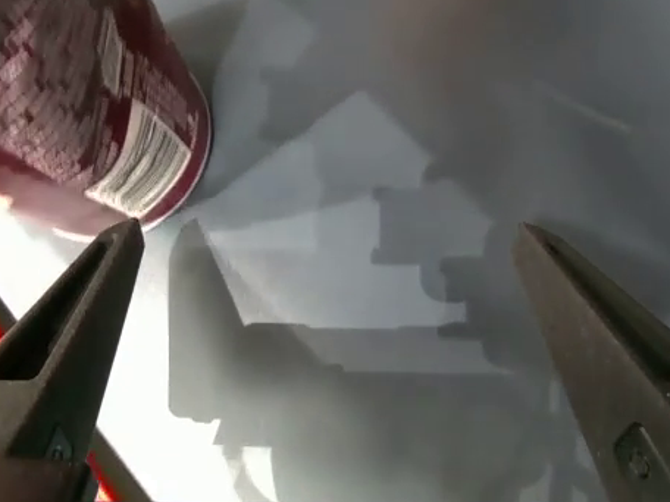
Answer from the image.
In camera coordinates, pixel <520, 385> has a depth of 6 inches.
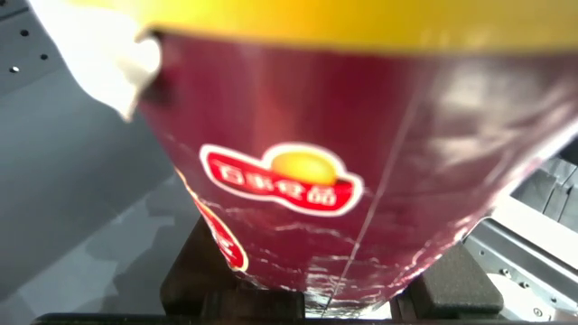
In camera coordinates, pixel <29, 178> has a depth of 9 inches.
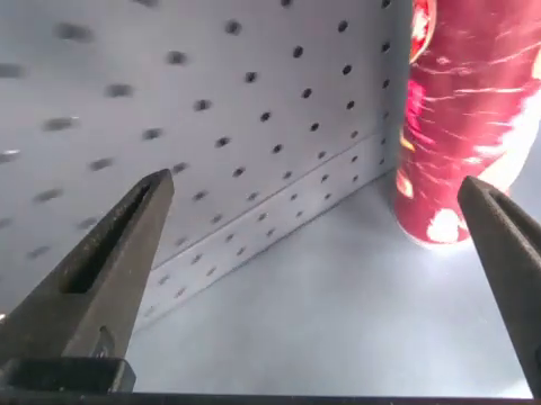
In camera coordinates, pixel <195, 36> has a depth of 5 inches.
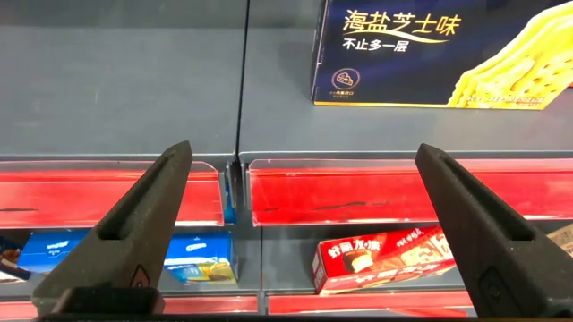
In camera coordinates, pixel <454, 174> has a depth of 4 inches.
